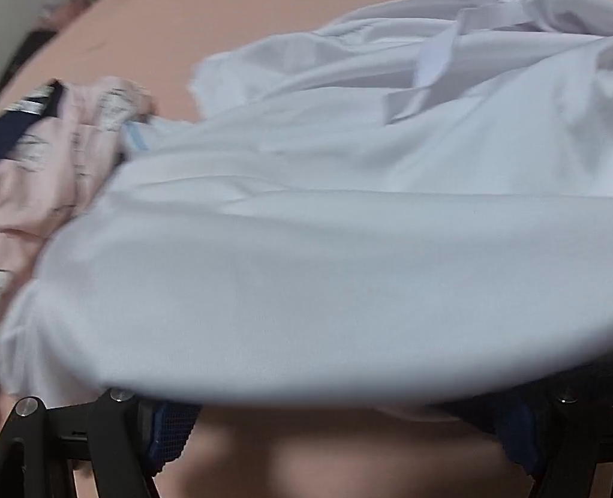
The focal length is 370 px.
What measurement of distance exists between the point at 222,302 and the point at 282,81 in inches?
5.75

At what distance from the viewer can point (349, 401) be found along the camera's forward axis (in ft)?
0.237

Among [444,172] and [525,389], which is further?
[444,172]

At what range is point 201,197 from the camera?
129 millimetres

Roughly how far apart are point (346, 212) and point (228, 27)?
313mm

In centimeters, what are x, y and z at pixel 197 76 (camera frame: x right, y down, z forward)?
(-7.2, -10.8, 20.9)

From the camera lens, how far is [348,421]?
112 mm

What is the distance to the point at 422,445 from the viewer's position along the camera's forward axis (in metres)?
0.100

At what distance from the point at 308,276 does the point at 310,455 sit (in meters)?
0.064

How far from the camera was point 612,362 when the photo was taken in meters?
0.079

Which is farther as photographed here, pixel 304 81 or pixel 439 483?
pixel 304 81

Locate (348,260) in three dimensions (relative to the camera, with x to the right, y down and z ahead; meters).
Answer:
(0.010, 0.003, 0.090)

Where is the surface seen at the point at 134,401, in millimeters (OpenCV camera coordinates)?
(-42, 37, 77)

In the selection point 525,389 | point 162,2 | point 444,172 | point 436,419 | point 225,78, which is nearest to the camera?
point 525,389

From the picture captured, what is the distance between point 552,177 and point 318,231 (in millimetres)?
83

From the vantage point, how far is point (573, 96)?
0.102 metres

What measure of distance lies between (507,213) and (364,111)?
0.091 metres

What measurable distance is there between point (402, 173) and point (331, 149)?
0.032 metres

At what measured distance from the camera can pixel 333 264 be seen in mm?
90

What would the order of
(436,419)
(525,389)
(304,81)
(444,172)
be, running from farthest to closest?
(304,81)
(444,172)
(436,419)
(525,389)

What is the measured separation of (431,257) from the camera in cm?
8.5

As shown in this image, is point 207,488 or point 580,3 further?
point 580,3

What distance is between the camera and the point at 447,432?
100mm
